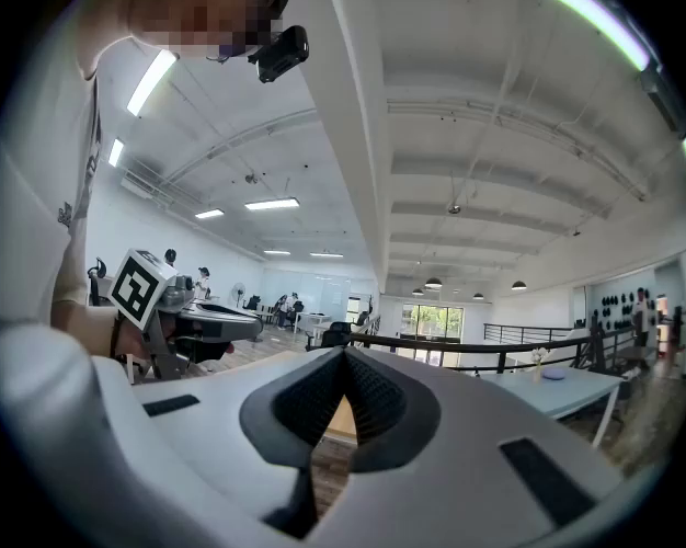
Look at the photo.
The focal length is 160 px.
Distance from camera: which is greater, the point at column 420, row 254 or the point at column 435, row 194?
The point at column 420, row 254.
The point at column 357, row 197 or the point at column 255, row 160: which one is farther away from the camera?
The point at column 255, row 160.
The point at column 443, row 289 or the point at column 209, row 175: which one is nearer the camera?
The point at column 209, row 175.
What's the camera's distance to the point at column 366, row 261? Give it in cm. Roughly is fine. Don't use digits.
Five hundred eighty centimetres.
How far does the point at column 255, row 160 sit from the point at column 435, row 194? Give it in cm. Roughly is fine. Don't use digits.
Three hundred forty-seven centimetres.
Judging from the image, how far is the point at column 366, row 261 from the point at column 209, row 175? Give it in cm. Roughly is fine. Don't use digits.
Five hundred twenty-one centimetres.
